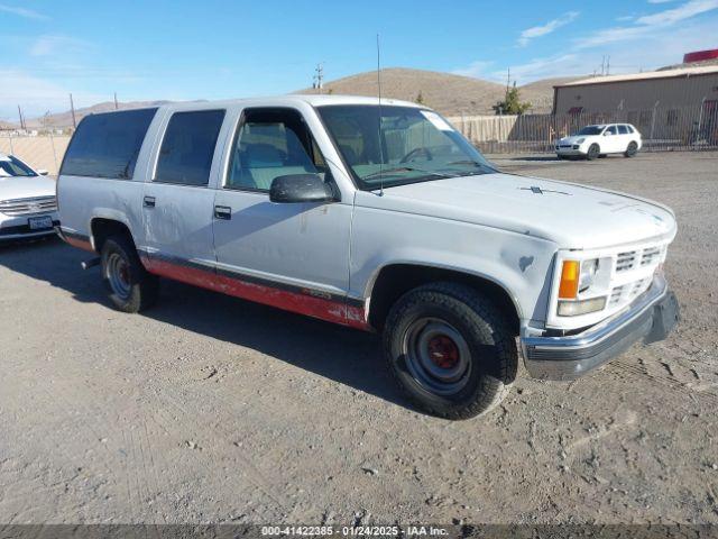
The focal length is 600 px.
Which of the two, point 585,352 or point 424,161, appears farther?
point 424,161

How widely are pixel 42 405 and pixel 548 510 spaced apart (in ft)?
10.8

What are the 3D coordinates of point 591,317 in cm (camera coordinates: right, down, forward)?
(125, 26, 321)

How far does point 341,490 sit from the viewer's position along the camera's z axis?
10.0 feet

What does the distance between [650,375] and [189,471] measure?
10.1 ft

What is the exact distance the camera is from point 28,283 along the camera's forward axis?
24.1 ft

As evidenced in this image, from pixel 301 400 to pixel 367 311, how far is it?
2.52 feet

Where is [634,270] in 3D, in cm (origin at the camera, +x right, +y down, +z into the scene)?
(158, 0, 342)

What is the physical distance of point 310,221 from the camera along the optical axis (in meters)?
4.00

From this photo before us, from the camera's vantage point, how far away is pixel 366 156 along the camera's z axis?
4.11m

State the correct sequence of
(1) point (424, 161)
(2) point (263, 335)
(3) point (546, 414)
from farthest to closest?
(2) point (263, 335), (1) point (424, 161), (3) point (546, 414)

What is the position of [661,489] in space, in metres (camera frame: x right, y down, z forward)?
(1.50, 1.09, 2.97)

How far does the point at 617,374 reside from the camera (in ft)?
13.7

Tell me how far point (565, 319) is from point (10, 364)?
424 cm

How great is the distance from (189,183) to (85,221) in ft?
6.15

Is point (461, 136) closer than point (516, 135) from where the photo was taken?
Yes

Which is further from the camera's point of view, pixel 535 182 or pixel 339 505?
pixel 535 182

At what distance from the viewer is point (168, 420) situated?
3.79 m

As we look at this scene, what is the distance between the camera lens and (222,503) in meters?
2.96

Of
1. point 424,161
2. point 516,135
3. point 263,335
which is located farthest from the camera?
point 516,135

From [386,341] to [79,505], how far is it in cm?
191

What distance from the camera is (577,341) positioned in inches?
122

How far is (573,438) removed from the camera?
3436mm
